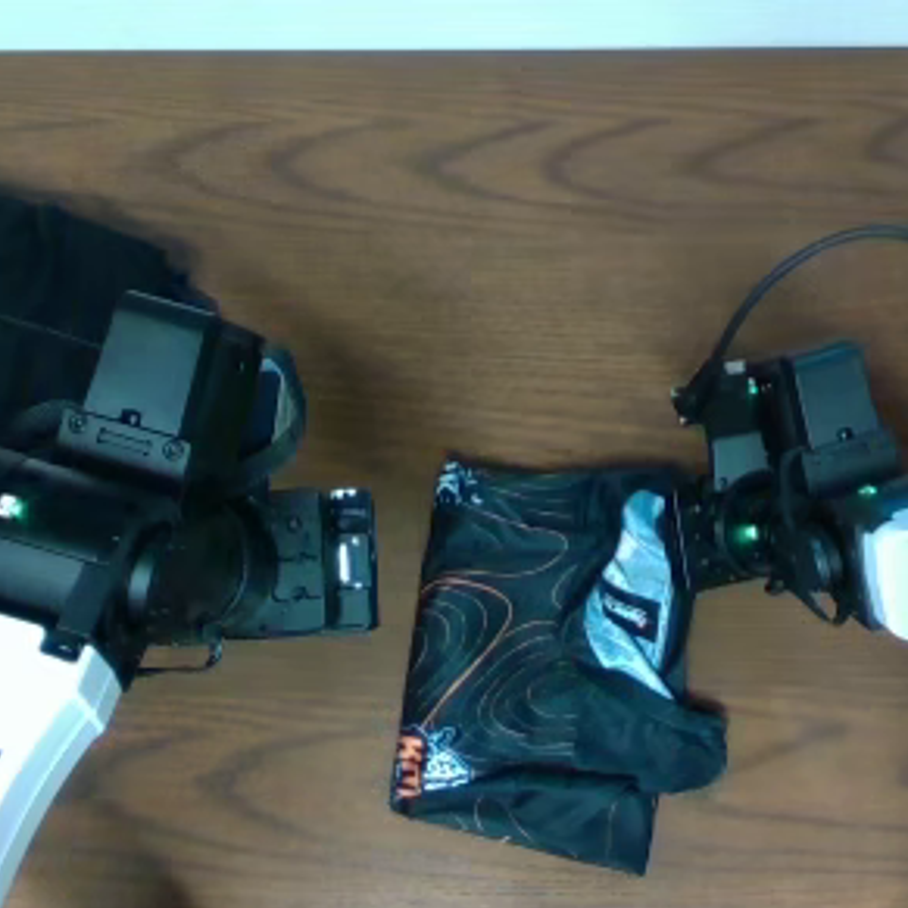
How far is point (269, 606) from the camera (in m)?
0.64
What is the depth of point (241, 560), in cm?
60.1
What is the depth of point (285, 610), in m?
0.64
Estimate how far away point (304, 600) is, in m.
0.63
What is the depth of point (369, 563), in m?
0.65
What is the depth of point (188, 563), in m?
0.51
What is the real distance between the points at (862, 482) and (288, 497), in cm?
29.7
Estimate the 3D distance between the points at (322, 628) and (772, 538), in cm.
28.4
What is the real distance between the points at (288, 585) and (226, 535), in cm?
5.5
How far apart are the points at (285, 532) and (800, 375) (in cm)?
27.4
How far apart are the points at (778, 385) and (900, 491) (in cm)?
9.5
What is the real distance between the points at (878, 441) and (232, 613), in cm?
34.1
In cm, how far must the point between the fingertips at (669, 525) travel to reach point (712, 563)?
10.5
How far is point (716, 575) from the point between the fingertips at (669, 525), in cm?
10.6
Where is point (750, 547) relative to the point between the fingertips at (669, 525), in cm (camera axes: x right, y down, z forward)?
2.8, 1.6, -12.9
